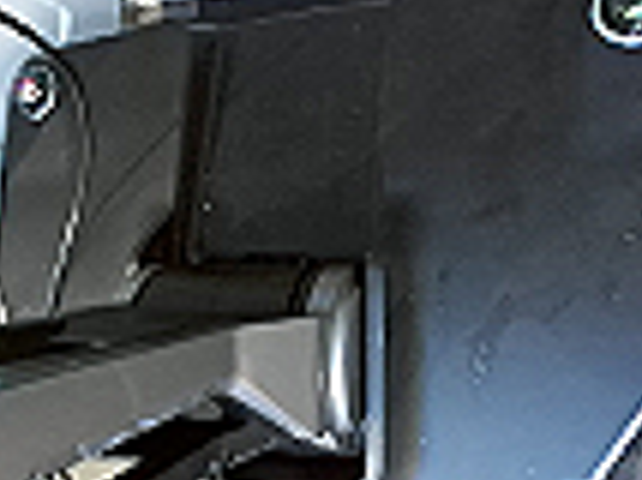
Seen from the camera, point (x=165, y=105) lies further off than point (x=357, y=399) by about 0.151 metres.
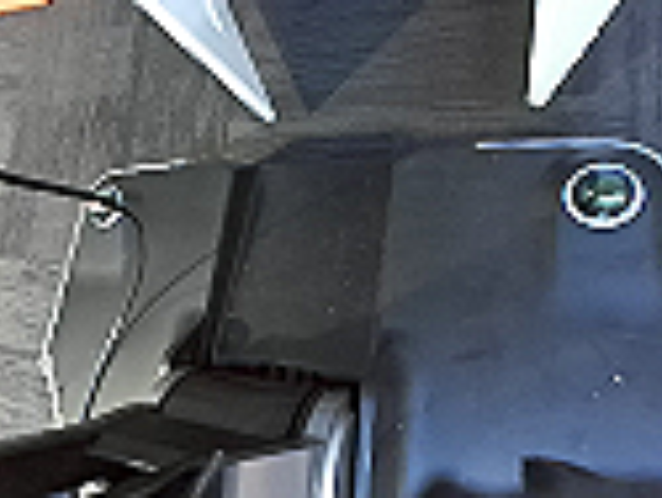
Seen from the camera, point (x=103, y=431) lies further off than point (x=18, y=452) by about 0.053 metres.
